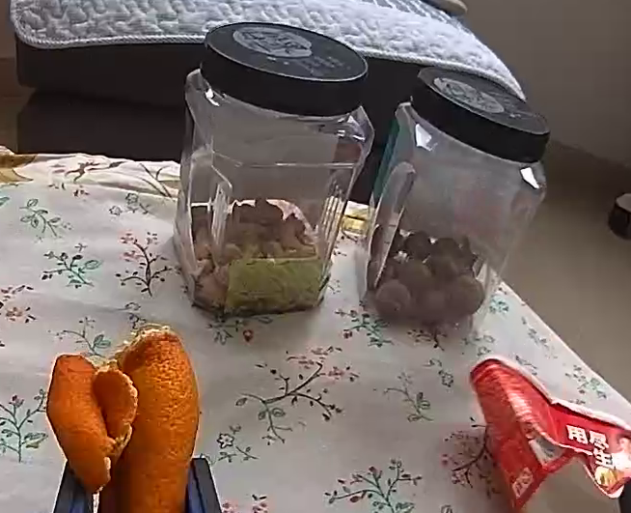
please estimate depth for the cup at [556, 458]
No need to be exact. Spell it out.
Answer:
Eleven inches.
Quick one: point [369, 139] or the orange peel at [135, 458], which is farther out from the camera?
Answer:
Point [369, 139].
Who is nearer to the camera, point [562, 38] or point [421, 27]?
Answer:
Point [421, 27].
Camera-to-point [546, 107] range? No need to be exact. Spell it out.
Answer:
Fifty-three inches.
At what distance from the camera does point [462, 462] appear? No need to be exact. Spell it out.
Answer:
Thirteen inches.
